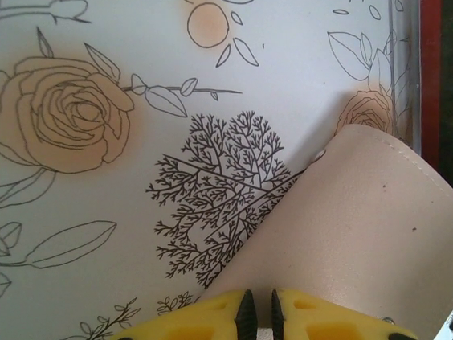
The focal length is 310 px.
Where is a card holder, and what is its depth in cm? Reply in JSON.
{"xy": [372, 235], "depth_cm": 9.8}
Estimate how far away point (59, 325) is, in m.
0.078
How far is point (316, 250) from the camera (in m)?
0.095
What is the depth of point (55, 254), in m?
0.075
